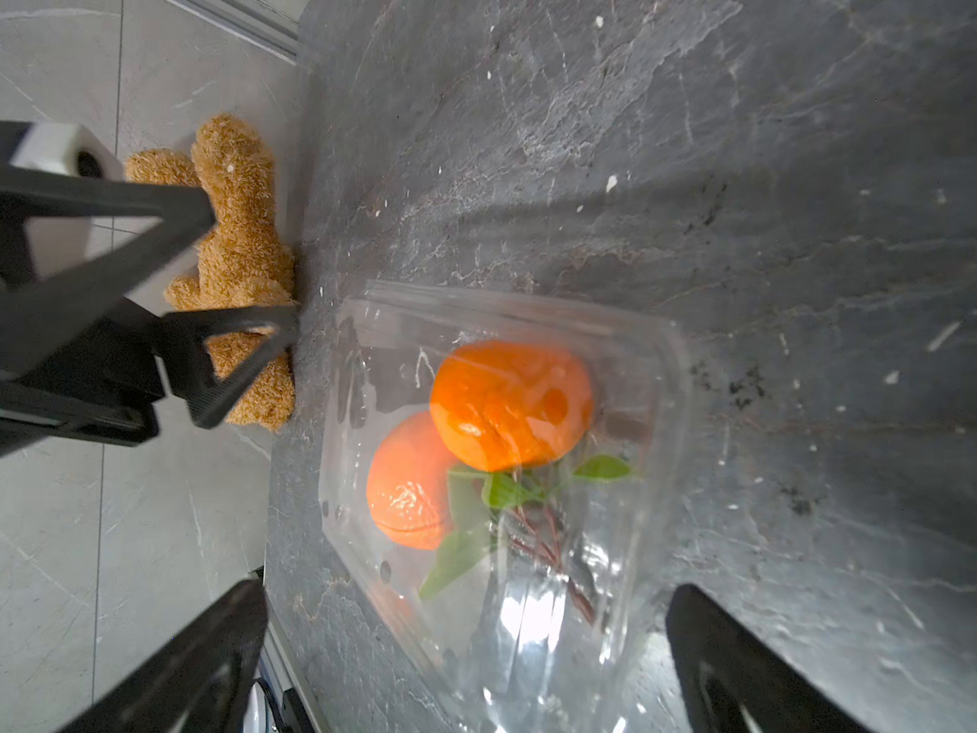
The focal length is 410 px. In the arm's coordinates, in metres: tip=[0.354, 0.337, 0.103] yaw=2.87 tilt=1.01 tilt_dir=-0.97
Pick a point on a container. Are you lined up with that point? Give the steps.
Container: pixel (539, 573)
Going straight down, the gripper lands at: (658, 535)
Offset right in the picture ~ -0.054 m
Offset up in the picture ~ -0.025 m
Picture right, in the arm's axes = (cos(yaw), sin(yaw)) = (cos(2.87), sin(2.87)) = (-0.963, 0.268)
Picture up, in the arm's axes = (-sin(yaw), cos(yaw)) = (-0.268, -0.963)
Move = offset right * picture right + offset up * picture up = -0.054 * (-0.963, 0.268) + (-0.025) * (-0.268, -0.963) = (0.059, 0.010) m
New position = tip + move = (0.354, 0.337) + (0.059, 0.010) = (0.413, 0.347) m
Distance to move = sqrt(0.059**2 + 0.010**2) = 0.060 m
Lined up (within 0.02 m)? 0.060 >= 0.02, so no
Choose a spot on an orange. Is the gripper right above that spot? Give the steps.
Orange: pixel (511, 393)
Going straight down, the gripper lands at: (658, 535)
Offset right in the picture ~ -0.027 m
Offset up in the picture ~ 0.048 m
Picture right, in the arm's axes = (cos(yaw), sin(yaw)) = (cos(2.87), sin(2.87)) = (-0.963, 0.268)
Picture up, in the arm's axes = (-sin(yaw), cos(yaw)) = (-0.268, -0.963)
Move = offset right * picture right + offset up * picture up = -0.027 * (-0.963, 0.268) + 0.048 * (-0.268, -0.963) = (0.013, -0.053) m
New position = tip + move = (0.354, 0.337) + (0.013, -0.053) = (0.367, 0.284) m
Distance to move = sqrt(0.013**2 + (-0.053)**2) = 0.055 m
Lined up (within 0.02 m)? 0.055 >= 0.02, so no
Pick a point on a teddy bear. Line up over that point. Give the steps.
Teddy bear: pixel (246, 261)
Going straight down, the gripper lands at: (658, 535)
Offset right in the picture ~ -0.392 m
Offset up in the picture ~ 0.190 m
Picture right, in the arm's axes = (cos(yaw), sin(yaw)) = (cos(2.87), sin(2.87)) = (-0.963, 0.268)
Picture up, in the arm's axes = (-sin(yaw), cos(yaw)) = (-0.268, -0.963)
Move = offset right * picture right + offset up * picture up = -0.392 * (-0.963, 0.268) + 0.190 * (-0.268, -0.963) = (0.327, -0.288) m
New position = tip + move = (0.354, 0.337) + (0.327, -0.288) = (0.681, 0.049) m
Distance to move = sqrt(0.327**2 + (-0.288)**2) = 0.436 m
Already lined up (within 0.02 m)? 0.436 >= 0.02, so no
